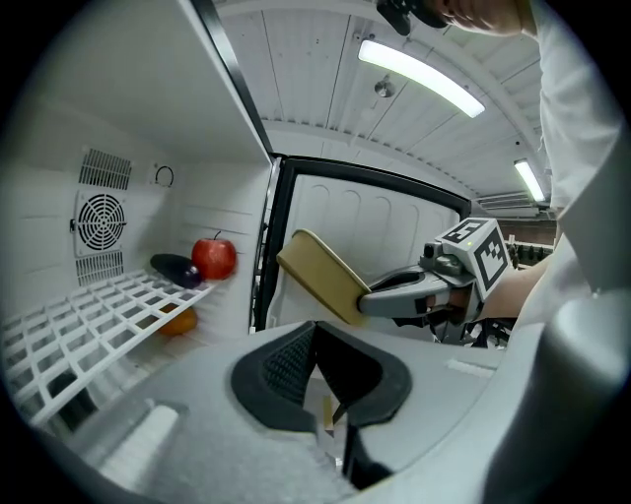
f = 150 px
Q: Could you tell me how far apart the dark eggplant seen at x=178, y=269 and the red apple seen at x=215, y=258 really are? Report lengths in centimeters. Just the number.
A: 5.9
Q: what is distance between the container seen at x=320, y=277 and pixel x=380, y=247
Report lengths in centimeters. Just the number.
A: 15.3
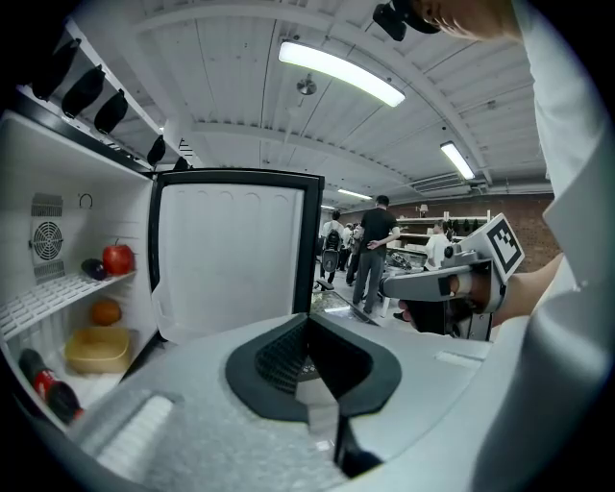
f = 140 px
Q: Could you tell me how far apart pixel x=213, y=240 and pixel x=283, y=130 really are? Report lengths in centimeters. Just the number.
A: 278.4
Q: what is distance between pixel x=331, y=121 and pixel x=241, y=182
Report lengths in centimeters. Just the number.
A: 246.0
